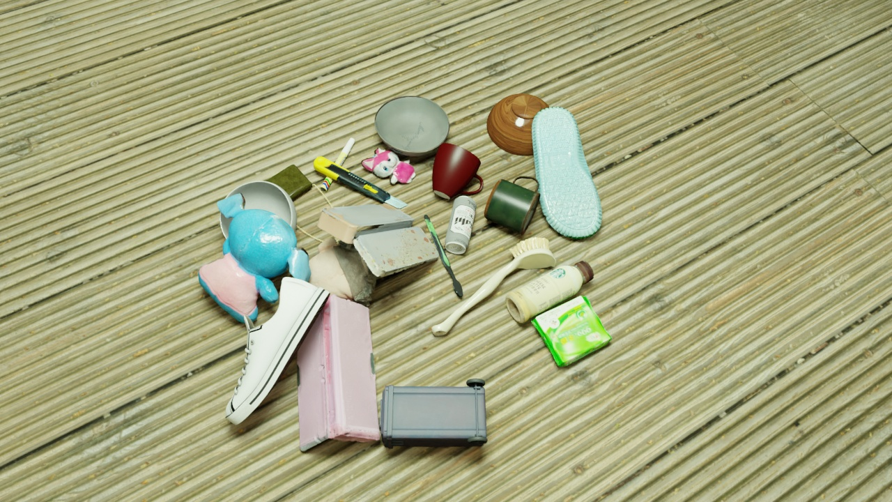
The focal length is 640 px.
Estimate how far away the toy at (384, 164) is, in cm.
125.0
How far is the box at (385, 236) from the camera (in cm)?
109.6
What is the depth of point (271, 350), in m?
0.945
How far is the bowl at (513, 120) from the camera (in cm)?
131.0
